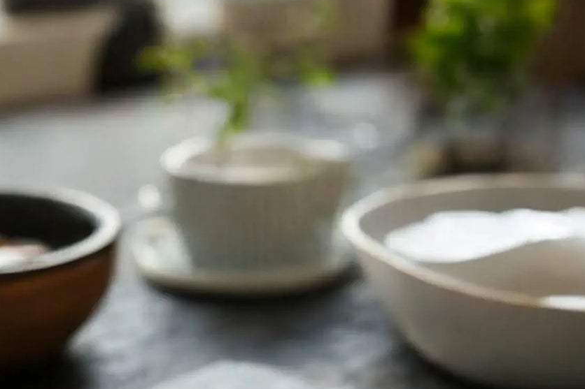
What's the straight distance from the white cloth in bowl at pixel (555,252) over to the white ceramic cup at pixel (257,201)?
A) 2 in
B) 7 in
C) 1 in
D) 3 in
B
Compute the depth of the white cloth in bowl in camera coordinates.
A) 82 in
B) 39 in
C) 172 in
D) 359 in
B
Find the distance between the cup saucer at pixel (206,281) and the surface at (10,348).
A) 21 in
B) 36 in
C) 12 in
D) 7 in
D
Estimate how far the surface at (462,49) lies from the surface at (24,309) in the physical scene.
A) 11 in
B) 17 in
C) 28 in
B
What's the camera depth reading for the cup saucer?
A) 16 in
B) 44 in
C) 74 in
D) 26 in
B
